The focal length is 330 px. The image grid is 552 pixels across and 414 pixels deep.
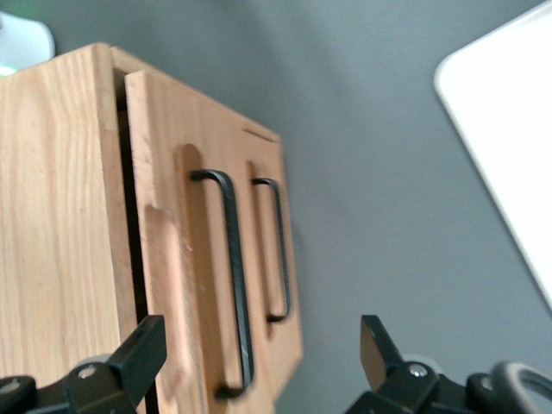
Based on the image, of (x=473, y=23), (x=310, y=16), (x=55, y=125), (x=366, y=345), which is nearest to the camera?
(x=366, y=345)

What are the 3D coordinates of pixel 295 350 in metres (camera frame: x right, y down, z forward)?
(0.022, 0.206, 0.475)

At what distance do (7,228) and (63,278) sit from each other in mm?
63

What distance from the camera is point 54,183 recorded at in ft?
0.721

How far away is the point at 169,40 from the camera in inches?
22.71

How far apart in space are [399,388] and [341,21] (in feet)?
1.670

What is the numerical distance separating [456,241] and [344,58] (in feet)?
0.984

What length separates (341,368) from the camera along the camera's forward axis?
19.51 inches

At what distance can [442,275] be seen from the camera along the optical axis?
1.464 feet

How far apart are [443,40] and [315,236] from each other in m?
0.320

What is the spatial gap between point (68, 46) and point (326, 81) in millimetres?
535

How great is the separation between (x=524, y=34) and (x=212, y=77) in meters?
0.439

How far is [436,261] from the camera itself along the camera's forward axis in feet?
1.471

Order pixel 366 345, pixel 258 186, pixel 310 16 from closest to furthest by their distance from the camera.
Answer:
pixel 366 345, pixel 258 186, pixel 310 16

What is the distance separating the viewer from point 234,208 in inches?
9.81

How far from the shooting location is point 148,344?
0.403ft

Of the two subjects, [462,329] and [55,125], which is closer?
[55,125]

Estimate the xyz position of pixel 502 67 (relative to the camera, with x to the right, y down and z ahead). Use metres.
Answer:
(0.281, -0.177, 0.415)

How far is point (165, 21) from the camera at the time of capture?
57.8 cm

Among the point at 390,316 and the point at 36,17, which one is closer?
the point at 390,316

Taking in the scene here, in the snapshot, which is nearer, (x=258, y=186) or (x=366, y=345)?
(x=366, y=345)

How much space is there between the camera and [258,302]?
34.3 centimetres

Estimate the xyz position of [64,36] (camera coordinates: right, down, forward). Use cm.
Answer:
(-43.3, -34.3, 66.0)
